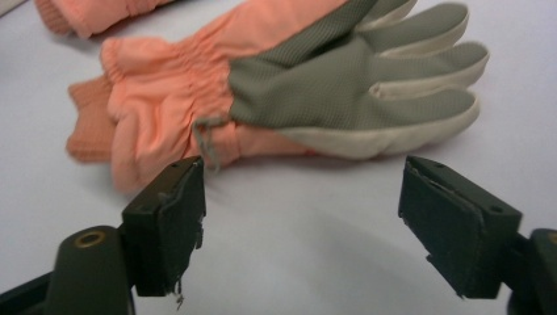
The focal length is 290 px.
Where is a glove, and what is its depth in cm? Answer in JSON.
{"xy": [304, 76], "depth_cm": 13.8}
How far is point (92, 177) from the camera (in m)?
0.177
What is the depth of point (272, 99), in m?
0.136
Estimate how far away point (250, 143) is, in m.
0.150
